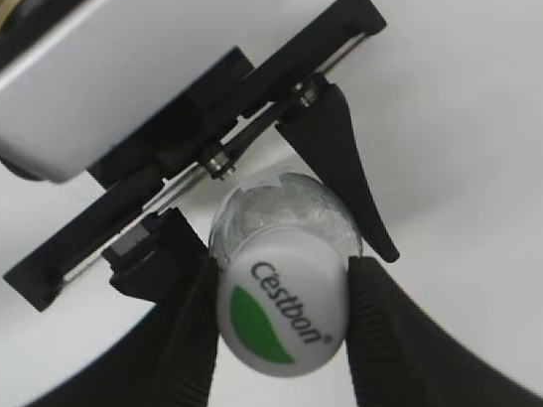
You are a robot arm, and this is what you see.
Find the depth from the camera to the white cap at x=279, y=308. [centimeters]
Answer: About 10.6 centimeters from the camera.
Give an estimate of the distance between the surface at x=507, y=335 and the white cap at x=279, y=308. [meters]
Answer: Around 0.232 meters, point to point.
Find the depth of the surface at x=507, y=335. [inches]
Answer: It's roughly 11.2 inches from the lens.
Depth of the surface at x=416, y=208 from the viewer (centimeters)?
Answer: It's roughly 28.1 centimeters from the lens.
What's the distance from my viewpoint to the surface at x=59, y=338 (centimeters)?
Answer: 28.6 centimeters or so.
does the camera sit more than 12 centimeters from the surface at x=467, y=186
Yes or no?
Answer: yes
